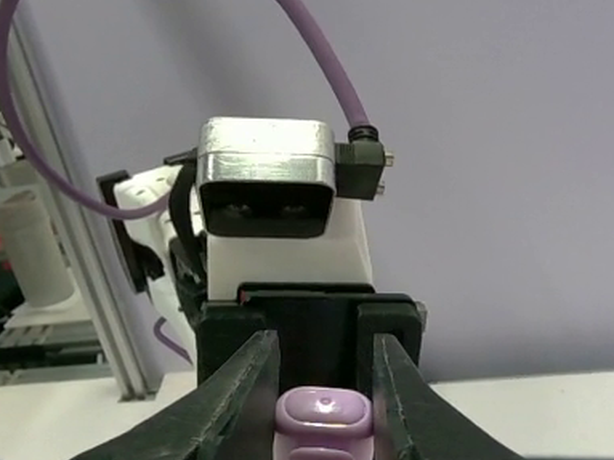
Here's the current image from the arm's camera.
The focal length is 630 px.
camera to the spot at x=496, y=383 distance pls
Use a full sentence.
The range from the camera to the spot at x=496, y=383 is 29.0 inches.
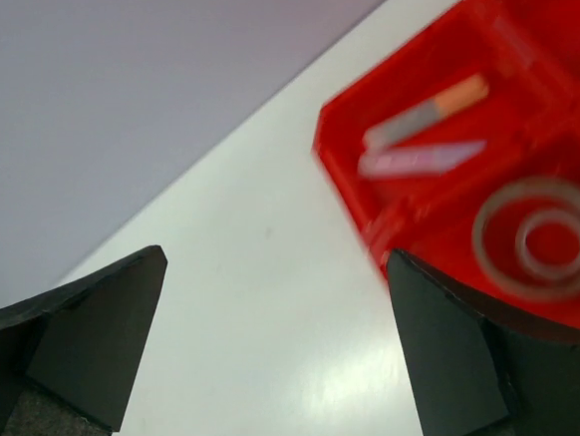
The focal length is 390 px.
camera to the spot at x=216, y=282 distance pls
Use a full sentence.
The range from the camera to the spot at x=216, y=282 is 18.2 inches.
